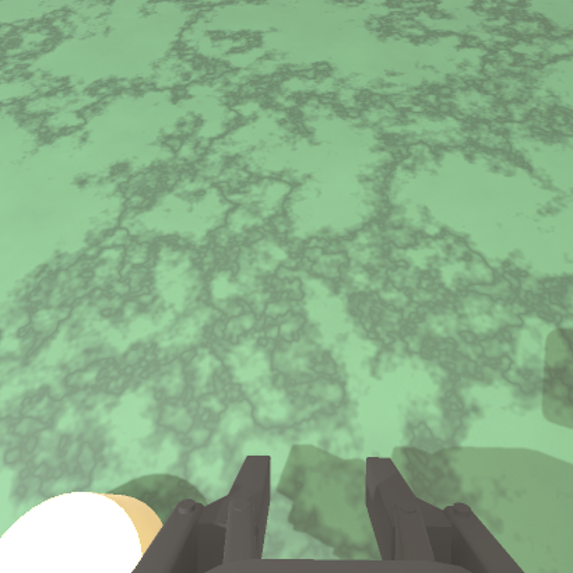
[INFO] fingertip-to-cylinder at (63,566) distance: 9 centimetres.
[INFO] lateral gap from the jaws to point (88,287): Left 13 centimetres.
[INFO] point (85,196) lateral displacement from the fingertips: Left 15 centimetres.
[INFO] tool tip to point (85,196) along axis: 11 centimetres.
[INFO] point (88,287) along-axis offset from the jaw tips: 7 centimetres.
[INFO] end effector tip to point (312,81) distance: 29 centimetres.
